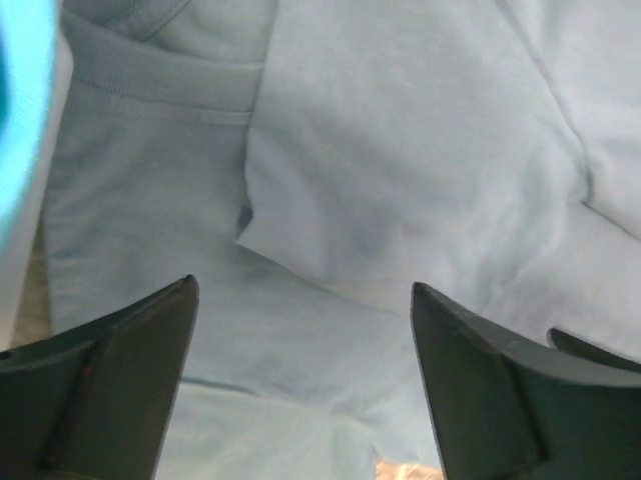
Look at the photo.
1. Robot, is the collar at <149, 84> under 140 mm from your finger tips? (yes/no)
Yes
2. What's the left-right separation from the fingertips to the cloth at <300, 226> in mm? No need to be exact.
left by 5
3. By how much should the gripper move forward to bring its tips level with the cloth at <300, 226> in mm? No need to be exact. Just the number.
60
